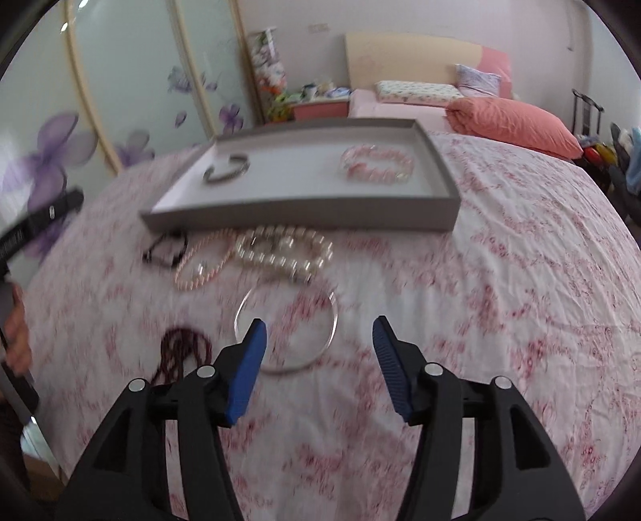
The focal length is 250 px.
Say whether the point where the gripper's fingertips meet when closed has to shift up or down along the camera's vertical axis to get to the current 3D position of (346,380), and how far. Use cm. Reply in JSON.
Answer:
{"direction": "down", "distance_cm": 3.0}

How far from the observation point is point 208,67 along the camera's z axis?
46.55 inches

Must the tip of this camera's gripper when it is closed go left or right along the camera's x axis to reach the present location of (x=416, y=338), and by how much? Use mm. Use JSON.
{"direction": "right", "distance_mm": 56}

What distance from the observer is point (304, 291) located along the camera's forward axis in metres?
0.17

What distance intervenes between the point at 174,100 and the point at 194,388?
158.2 centimetres

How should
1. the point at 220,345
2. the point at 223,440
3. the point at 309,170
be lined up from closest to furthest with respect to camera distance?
the point at 223,440 < the point at 220,345 < the point at 309,170

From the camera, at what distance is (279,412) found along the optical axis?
116 millimetres

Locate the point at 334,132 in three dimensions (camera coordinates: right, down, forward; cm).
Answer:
(2.0, -18.6, 32.4)

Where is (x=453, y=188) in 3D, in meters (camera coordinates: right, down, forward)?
(0.110, -0.059, 0.178)

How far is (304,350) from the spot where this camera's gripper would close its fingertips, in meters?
0.02

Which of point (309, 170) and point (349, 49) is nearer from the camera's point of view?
point (309, 170)

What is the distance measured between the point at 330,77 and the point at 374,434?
2316 mm

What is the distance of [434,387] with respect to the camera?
65 mm

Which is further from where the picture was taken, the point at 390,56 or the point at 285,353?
the point at 390,56

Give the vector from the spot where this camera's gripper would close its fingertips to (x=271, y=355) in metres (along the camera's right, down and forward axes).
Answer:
(-0.030, 0.021, 0.011)

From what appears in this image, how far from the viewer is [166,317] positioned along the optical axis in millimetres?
167

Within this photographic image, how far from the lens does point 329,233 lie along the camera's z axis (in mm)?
203

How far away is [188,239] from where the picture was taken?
0.744 ft

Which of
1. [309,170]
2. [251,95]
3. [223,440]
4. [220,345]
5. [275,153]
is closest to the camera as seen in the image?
[223,440]

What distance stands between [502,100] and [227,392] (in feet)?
4.76

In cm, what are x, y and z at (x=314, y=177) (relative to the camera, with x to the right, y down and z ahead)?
(-0.7, -9.1, 26.4)

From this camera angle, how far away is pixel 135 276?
0.20 metres

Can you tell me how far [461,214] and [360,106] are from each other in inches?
61.75

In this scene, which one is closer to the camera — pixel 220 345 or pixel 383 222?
pixel 220 345

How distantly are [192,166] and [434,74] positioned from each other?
212.8 centimetres

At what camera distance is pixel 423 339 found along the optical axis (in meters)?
0.13

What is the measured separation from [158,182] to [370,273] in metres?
0.40
